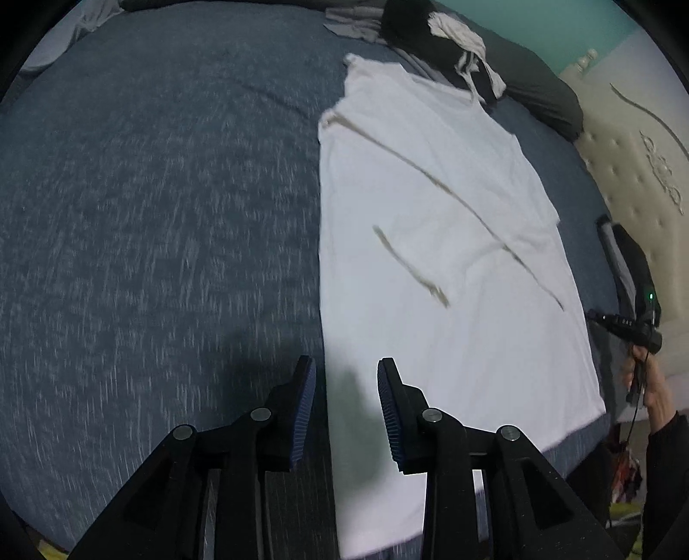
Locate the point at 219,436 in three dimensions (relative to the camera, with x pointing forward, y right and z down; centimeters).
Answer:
(6.6, -3.8, 4.2)

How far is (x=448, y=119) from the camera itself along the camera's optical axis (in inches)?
14.04

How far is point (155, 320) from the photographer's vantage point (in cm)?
14.7

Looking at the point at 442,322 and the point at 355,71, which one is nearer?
the point at 442,322

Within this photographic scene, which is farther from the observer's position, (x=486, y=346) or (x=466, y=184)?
(x=466, y=184)

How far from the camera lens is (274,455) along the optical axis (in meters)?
0.06

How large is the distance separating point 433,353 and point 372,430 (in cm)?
8.3

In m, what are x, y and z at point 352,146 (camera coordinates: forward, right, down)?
(0.252, 0.008, -0.158)

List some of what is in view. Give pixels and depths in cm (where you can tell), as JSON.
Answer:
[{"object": "cream tufted headboard", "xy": [637, 168]}, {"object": "white T-shirt", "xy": [439, 241], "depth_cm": 25.0}, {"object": "dark grey pillow", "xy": [534, 82]}, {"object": "blue-grey bedspread", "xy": [150, 194], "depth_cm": 16.7}]

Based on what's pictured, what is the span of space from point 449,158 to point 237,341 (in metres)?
0.33

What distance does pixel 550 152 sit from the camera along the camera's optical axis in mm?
588

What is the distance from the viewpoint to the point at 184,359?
148 mm

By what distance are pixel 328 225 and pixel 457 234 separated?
14.4 cm

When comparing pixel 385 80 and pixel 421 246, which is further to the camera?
pixel 385 80

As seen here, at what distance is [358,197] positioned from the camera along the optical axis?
0.766 ft

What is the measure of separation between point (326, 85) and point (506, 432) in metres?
0.41

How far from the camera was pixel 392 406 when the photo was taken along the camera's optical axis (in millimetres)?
83

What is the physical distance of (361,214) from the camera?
8.99 inches
